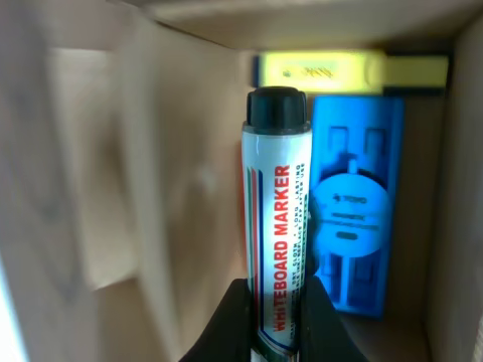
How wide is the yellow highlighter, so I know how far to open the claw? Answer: Approximately 0.024 m
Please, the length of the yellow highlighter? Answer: Approximately 0.114 m
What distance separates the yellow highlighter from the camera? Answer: Approximately 0.193 m
